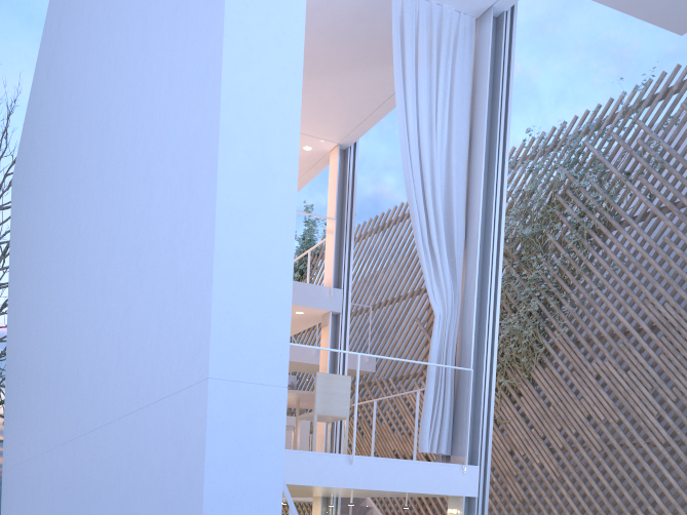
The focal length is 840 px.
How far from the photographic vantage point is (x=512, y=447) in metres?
6.60

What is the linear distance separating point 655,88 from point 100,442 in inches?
187

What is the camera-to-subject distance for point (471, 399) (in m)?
4.52

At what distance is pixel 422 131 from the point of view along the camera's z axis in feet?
15.7

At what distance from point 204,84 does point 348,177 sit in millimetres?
4382

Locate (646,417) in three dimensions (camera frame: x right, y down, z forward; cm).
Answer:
(202, 102, 561)

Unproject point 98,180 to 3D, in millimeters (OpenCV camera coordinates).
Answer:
(-999, -288, 3754)

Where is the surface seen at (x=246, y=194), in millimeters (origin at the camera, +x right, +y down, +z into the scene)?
(-218, -129, 2073)

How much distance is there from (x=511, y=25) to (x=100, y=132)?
7.69ft

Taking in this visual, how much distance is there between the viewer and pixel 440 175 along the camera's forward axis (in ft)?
15.9

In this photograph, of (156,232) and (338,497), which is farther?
(338,497)

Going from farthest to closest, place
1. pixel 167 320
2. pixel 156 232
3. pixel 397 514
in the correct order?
pixel 397 514 → pixel 156 232 → pixel 167 320

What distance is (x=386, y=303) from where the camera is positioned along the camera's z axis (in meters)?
8.81

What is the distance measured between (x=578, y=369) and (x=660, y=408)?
810 mm

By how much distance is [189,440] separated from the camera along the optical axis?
201 centimetres

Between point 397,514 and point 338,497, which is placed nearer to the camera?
point 338,497

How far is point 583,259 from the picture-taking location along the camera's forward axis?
648 centimetres

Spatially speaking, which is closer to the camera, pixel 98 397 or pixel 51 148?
pixel 98 397

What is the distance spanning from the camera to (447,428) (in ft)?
14.5

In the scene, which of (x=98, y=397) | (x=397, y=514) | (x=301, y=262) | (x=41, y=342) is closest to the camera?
(x=98, y=397)

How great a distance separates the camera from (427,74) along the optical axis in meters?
4.92

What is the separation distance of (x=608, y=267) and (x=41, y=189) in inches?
154

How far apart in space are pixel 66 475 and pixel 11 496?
3674 millimetres
